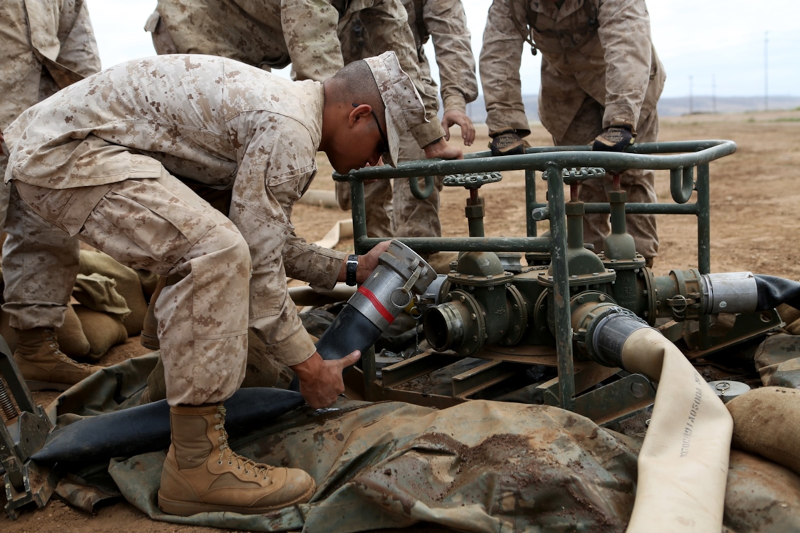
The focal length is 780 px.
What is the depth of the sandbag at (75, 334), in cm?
387.9
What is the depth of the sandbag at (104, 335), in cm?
410.2
